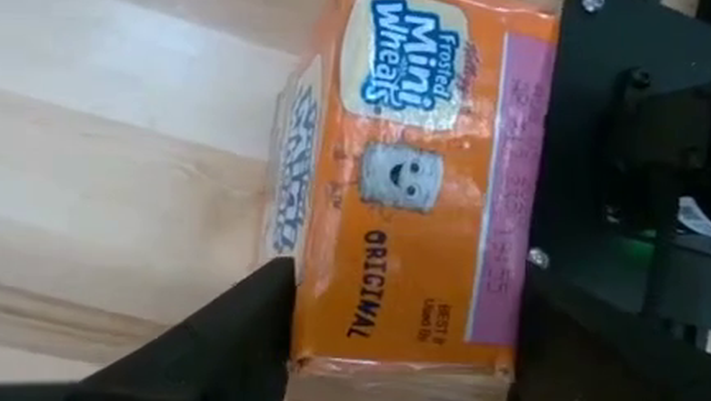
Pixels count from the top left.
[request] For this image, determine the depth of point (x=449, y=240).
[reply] 3.4 inches.
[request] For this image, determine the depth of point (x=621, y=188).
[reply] 7.7 inches.
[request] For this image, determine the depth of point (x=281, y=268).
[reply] 3.8 inches.
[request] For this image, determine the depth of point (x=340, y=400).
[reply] 8.5 inches.
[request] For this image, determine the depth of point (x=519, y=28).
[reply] 3.5 inches.
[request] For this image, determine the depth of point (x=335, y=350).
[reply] 3.4 inches.
